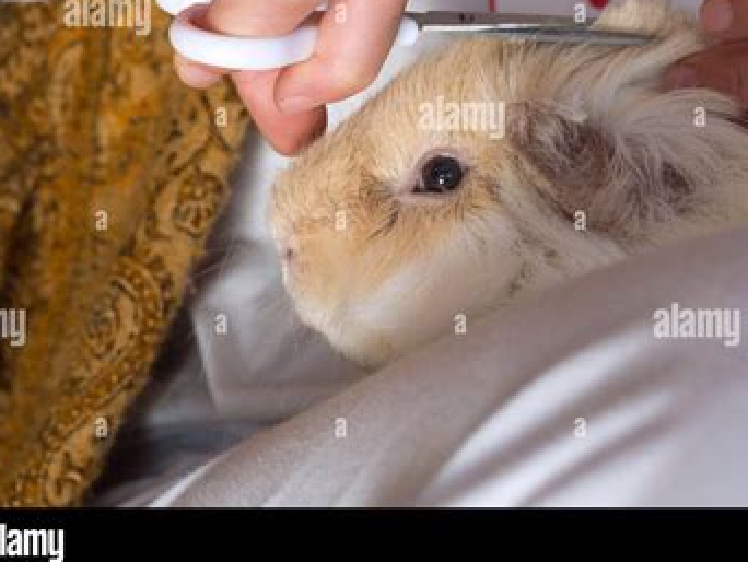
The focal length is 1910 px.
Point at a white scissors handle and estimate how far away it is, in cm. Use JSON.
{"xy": [239, 47], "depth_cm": 45.6}
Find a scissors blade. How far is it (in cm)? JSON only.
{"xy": [523, 27], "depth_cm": 54.4}
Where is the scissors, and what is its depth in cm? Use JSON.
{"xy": [407, 33], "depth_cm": 49.2}
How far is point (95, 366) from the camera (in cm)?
60.8
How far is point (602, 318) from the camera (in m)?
0.444
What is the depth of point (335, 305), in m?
0.570
